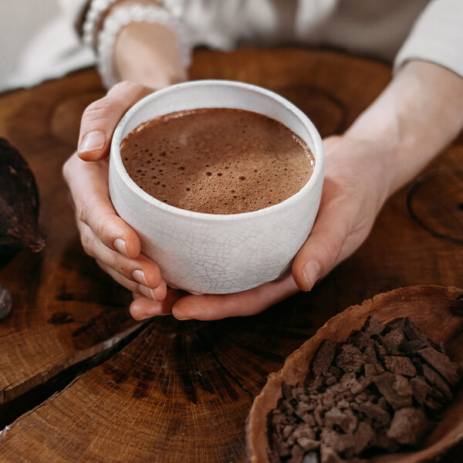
What depth would a depth sensor at the camera report for the pearl bracelet near [125, 20], in metres? Tell me briefly.
Answer:
0.532m.
Distance of the hot cacao drink near [217, 160] from camera < 0.7m? Write 1 for yes and 0 for no.
Answer:
1
Work out how far the spot at pixel [168, 375] is from the camera's viewpoint. I need it in metres. Answer in a sentence.
Answer:
I'd say 0.373m.
Quick one: depth of the white ceramic cup near [217, 234], in metres? Tell me briefly.
Answer:
Maybe 0.327m.
How far away does the chopped chocolate piece near [409, 427] sit from the point where this was shot, in metres? Answer in a sentence.
Answer:
It's about 0.322m away.
Estimate depth: the spot at pixel [422, 175]. I need it in metres. Tell me briefly.
Answer:
0.480m or so.
Estimate how far the spot at pixel [53, 383] lies from the pearl bracelet near [125, 20] in the physical scene. I need it in metres. Answer in a sentence.
Answer:
My estimate is 0.273m.
What distance is the spot at pixel [220, 233] from the camera at, in metres? Answer in a sentence.
Answer:
Its depth is about 0.326m.
